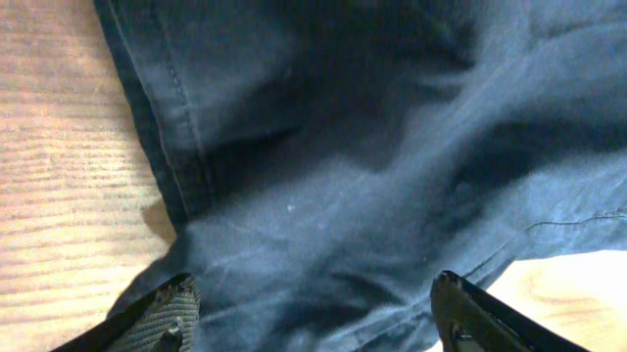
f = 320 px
The navy garment seen at (384, 138) lies to the gripper's right.
Along the gripper's pointing direction, the navy garment seen at (384, 138) lies ahead of the fingertips by 1.4 inches.
